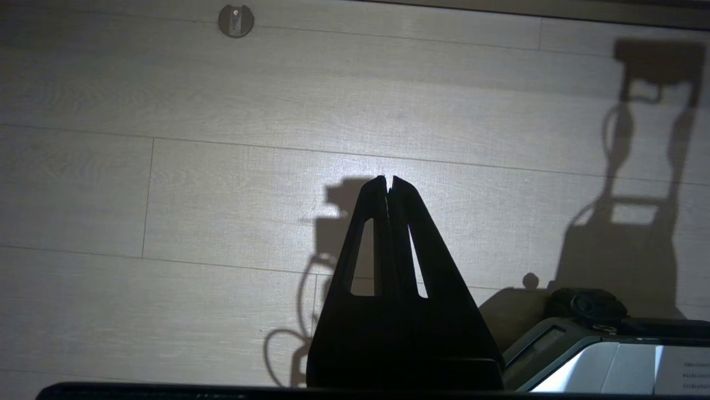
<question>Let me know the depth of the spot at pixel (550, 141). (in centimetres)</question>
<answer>About 58.4 cm</answer>
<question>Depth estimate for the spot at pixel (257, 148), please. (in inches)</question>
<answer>About 23.0 in</answer>
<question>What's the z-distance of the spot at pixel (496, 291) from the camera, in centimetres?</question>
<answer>About 57.9 cm</answer>
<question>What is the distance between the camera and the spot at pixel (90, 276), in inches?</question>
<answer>About 23.0 in</answer>
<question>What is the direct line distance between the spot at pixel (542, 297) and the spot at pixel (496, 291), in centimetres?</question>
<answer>About 7.5 cm</answer>
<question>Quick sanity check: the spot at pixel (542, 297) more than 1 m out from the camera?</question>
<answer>Nope</answer>
